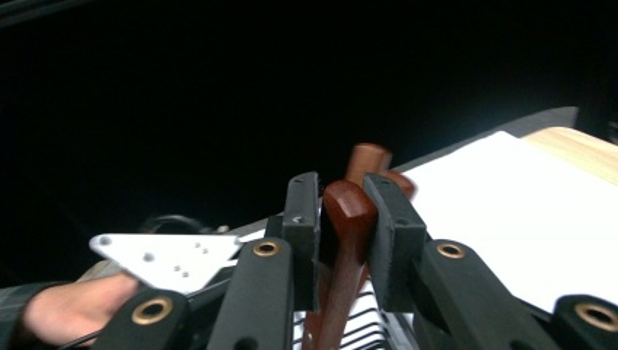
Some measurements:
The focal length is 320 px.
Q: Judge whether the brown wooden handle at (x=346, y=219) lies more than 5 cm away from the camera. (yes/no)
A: Yes.
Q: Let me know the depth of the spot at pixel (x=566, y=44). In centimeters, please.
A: 109.6 cm.
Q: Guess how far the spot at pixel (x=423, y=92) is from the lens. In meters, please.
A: 1.065 m.
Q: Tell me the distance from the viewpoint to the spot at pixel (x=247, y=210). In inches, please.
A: 45.9 in.
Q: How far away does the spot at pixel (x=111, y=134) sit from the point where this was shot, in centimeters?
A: 90.4 cm.
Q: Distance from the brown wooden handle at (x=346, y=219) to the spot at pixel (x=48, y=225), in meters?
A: 1.280 m.
